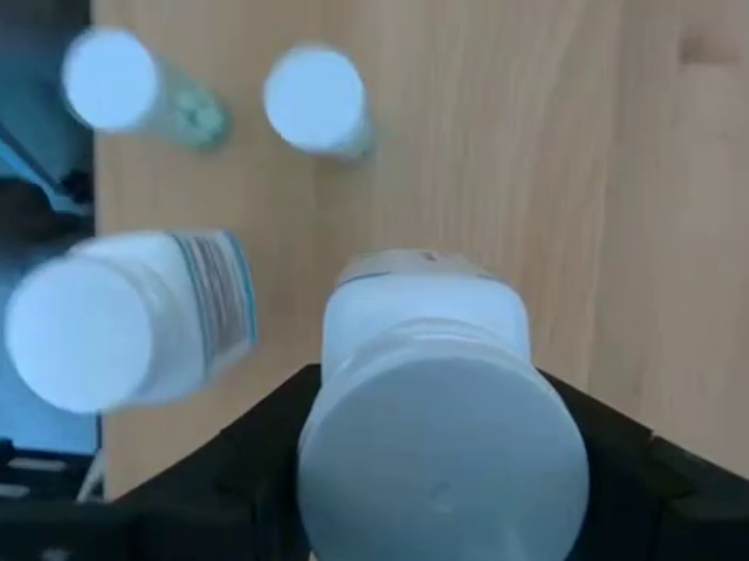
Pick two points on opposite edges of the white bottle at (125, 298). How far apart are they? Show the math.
Actual size: about 4.7 cm
Opposite edges: (116, 236), (142, 404)
Size in pixels = sqrt((142 - 116)^2 + (404 - 236)^2) = 170 px
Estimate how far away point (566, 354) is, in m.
0.205
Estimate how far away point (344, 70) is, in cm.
13.8
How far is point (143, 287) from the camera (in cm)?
13.4
